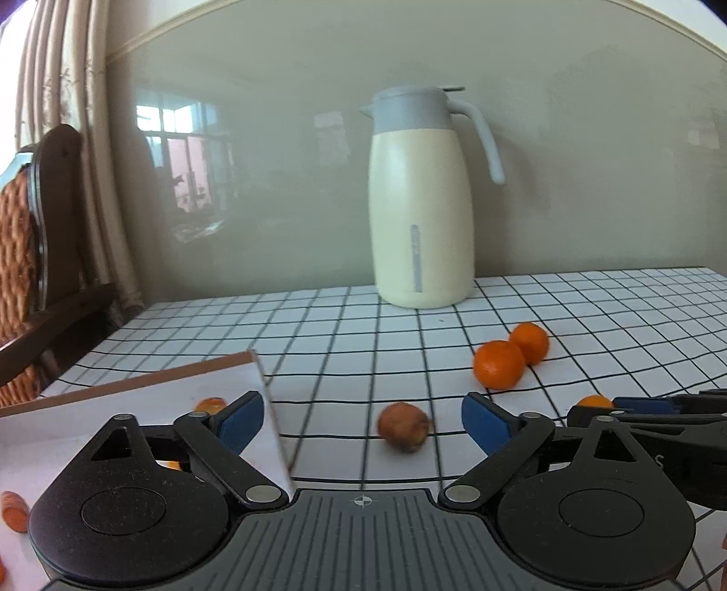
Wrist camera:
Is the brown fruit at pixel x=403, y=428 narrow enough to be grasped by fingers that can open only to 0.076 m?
yep

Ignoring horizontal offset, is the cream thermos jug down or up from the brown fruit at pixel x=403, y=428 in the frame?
up

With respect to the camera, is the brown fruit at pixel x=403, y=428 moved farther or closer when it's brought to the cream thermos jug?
farther

